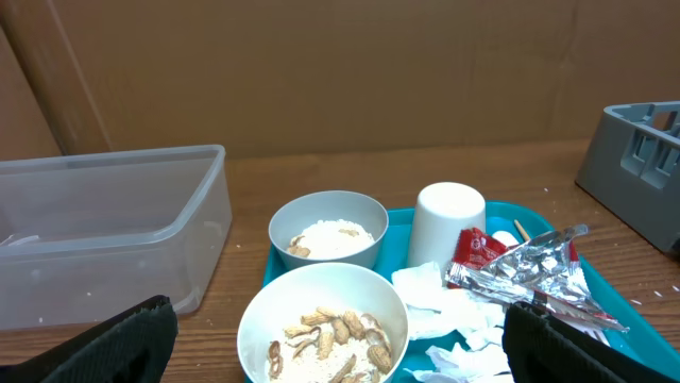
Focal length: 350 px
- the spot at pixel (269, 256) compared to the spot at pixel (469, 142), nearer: The spot at pixel (269, 256).
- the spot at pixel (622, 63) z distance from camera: 55.1 centimeters.
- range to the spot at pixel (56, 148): 60.7 centimeters.
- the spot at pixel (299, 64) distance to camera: 55.1 centimeters.
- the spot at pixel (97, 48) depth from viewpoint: 53.8 centimeters.
